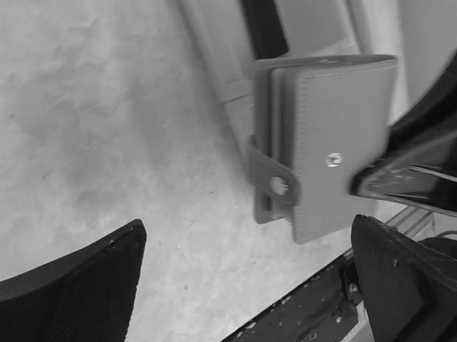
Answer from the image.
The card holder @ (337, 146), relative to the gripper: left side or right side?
right
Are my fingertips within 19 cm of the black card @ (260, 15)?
No
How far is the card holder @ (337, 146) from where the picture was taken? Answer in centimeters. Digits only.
20.3
